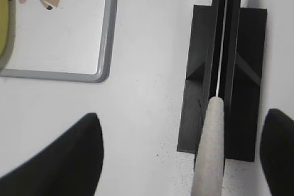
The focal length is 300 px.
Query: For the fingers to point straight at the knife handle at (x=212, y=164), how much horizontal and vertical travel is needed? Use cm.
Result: Right: 1.8 centimeters / down: 4.7 centimeters.
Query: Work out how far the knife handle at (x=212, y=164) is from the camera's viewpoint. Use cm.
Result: About 17.5 centimeters.
